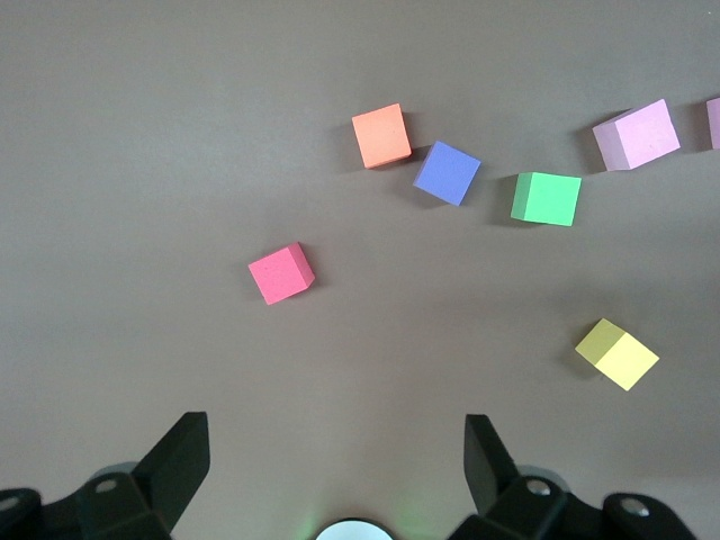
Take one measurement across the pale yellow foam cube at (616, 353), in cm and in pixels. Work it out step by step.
True span ≈ 6.2 cm
Edges: (601, 372), (631, 335)
Span in pixels = √((631 − 601)² + (372 − 335)²) = 48 px
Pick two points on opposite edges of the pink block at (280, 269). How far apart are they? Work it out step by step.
True span ≈ 5.9 cm
Edges: (272, 253), (292, 293)
Span in pixels = √((292 − 272)² + (293 − 253)²) = 45 px
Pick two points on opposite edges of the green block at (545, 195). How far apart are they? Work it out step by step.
True span ≈ 5.9 cm
Edges: (542, 223), (548, 175)
Span in pixels = √((548 − 542)² + (223 − 175)²) = 48 px
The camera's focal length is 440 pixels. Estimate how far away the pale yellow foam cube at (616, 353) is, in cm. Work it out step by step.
Depth = focal length × true span / span in pixels = 440 × 6.2 / 48 = 56.8 cm
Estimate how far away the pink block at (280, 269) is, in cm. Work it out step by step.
Depth = focal length × true span / span in pixels = 440 × 5.9 / 45 = 57.7 cm
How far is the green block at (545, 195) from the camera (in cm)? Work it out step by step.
Depth = focal length × true span / span in pixels = 440 × 5.9 / 48 = 54.1 cm
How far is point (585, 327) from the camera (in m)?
0.63
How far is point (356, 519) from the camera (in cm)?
71.4
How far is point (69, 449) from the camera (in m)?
0.71
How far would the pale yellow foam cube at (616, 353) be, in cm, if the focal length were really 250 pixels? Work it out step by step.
Depth = focal length × true span / span in pixels = 250 × 6.2 / 48 = 32.3 cm
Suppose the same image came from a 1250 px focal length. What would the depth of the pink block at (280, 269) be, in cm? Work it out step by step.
Depth = focal length × true span / span in pixels = 1250 × 5.9 / 45 = 163.9 cm
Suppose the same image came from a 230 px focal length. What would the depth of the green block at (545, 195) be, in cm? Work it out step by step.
Depth = focal length × true span / span in pixels = 230 × 5.9 / 48 = 28.3 cm
